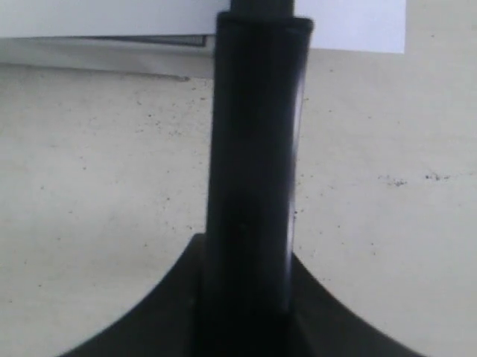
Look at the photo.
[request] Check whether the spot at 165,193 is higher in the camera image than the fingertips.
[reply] Yes.
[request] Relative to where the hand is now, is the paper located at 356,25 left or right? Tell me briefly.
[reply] Right, no doubt.
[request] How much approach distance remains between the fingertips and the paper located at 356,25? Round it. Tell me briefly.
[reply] It's 2 cm.
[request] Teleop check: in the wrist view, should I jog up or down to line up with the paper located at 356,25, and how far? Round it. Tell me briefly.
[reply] You need 7 cm up.
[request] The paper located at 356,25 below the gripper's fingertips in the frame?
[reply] No.
